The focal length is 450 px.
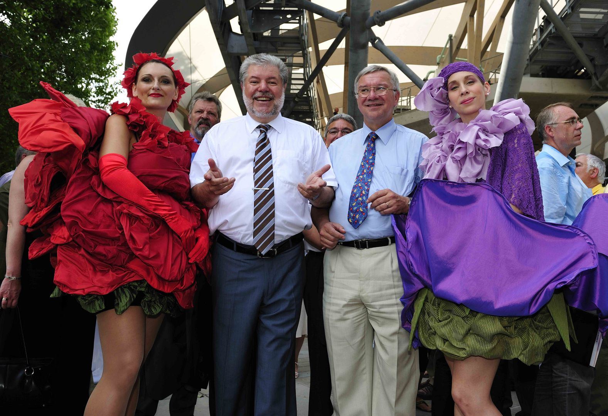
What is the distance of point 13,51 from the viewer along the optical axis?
12203 mm

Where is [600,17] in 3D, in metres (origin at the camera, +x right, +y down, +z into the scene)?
(6.60, -4.25, 10.09)

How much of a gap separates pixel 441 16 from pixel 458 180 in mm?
24051

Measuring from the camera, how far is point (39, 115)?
218cm

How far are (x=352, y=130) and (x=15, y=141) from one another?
11.7 metres

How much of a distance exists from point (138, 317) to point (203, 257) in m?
0.43

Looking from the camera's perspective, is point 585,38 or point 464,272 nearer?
point 464,272

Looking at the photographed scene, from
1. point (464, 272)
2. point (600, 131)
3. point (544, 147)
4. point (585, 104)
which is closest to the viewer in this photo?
point (464, 272)

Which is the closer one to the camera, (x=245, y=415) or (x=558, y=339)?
(x=558, y=339)

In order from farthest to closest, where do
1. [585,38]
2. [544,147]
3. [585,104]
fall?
[585,104]
[585,38]
[544,147]

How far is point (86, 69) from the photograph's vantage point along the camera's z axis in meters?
15.0

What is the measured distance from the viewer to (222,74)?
61.2ft

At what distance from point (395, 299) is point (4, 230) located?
99.1 inches

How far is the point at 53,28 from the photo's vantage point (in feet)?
44.5

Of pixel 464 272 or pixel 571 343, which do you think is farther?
pixel 571 343

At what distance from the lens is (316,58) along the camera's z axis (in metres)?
17.2

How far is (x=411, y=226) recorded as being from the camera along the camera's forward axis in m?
2.38

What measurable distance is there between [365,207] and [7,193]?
234 cm

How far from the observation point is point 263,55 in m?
2.87

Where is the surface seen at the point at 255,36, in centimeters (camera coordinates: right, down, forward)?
(-120, -425, 1117)

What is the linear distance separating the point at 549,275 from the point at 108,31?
18.3 m

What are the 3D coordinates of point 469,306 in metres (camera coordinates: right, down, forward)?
(0.74, 0.44, 2.04)

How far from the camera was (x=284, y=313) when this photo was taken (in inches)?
106
